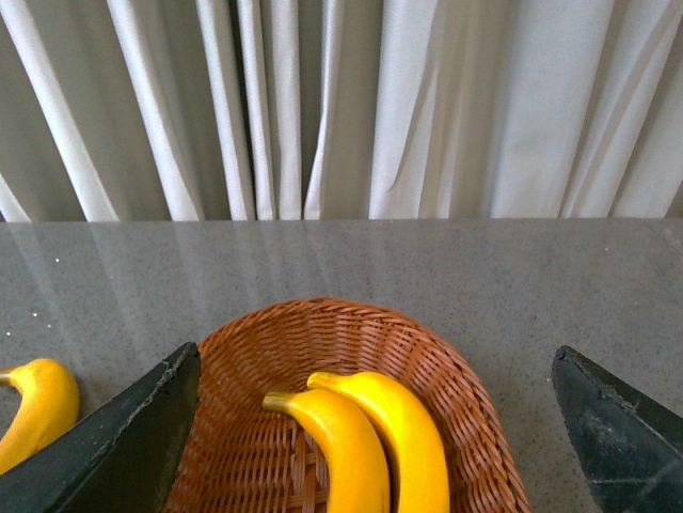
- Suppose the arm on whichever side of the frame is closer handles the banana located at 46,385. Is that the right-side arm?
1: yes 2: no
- 2: no
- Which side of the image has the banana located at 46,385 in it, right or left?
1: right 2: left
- 2: left
